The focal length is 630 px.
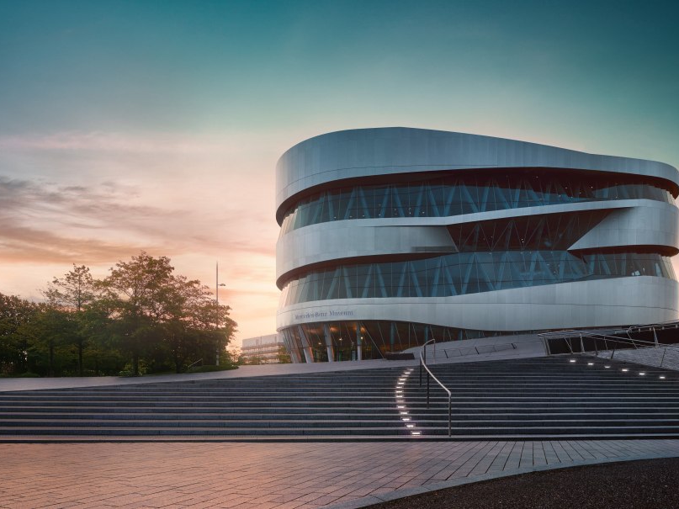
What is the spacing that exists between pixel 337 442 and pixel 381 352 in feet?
120

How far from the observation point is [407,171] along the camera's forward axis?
5062cm

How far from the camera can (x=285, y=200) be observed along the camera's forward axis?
55.8 metres

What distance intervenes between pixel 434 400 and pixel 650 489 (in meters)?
10.6

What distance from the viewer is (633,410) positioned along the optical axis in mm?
19467

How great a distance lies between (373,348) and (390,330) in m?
2.13

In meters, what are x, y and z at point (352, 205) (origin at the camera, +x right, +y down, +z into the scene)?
(1.01, -4.03, 52.24)

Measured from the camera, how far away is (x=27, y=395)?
1886 cm

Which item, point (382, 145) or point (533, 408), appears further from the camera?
point (382, 145)

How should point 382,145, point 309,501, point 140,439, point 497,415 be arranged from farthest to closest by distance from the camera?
point 382,145
point 497,415
point 140,439
point 309,501

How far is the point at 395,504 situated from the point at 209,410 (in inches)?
449

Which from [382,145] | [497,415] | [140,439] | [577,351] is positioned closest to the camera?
[140,439]

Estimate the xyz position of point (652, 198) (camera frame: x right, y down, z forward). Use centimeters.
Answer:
(2541, -456, 5496)

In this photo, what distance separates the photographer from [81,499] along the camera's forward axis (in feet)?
24.5

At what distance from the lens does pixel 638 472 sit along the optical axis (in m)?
10.2

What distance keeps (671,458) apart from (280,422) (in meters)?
8.77

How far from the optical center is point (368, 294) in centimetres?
5117

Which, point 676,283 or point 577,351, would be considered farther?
point 676,283

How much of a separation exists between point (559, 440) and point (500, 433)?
54.9 inches

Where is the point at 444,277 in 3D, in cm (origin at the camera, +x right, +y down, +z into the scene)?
(811, 178, 5061)

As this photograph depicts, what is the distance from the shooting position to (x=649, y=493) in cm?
842

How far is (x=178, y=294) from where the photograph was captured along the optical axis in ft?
116

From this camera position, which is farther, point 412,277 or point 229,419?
point 412,277
